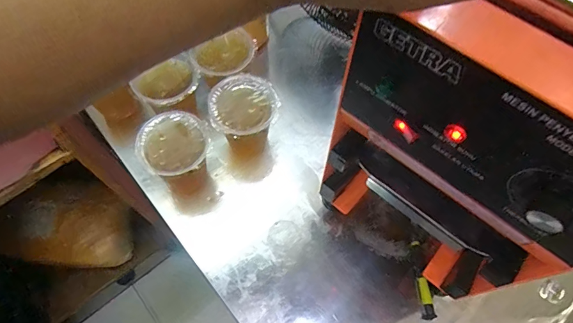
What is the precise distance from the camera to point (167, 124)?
48.8cm

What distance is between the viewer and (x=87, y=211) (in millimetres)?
1068

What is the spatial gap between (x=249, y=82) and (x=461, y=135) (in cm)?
31.9

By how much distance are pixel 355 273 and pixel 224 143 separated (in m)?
0.274

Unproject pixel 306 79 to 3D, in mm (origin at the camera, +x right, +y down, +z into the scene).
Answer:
(34, -143, 678)

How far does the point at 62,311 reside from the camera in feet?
3.658

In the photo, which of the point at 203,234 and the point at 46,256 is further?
the point at 46,256

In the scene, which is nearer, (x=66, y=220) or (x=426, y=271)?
(x=426, y=271)

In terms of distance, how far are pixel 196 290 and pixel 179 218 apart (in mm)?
721

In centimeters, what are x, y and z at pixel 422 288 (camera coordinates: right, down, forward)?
(17.5, 16.3, 50.3)

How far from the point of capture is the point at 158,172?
0.469m

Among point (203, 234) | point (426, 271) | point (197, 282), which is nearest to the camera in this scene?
point (426, 271)

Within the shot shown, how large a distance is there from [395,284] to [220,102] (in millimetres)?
332

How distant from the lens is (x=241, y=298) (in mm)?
496

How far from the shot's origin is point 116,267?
1.132 meters

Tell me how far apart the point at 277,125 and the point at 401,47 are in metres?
0.476

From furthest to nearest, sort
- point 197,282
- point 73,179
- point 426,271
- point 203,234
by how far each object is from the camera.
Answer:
point 197,282
point 73,179
point 203,234
point 426,271

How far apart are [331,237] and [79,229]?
835mm

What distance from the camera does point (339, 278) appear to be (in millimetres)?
516

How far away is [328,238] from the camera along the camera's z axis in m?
0.533

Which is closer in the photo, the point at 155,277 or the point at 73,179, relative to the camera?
the point at 73,179

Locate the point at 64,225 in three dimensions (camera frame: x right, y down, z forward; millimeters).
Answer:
(-604, 173, 1059)

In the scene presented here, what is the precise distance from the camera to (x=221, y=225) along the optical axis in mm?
698
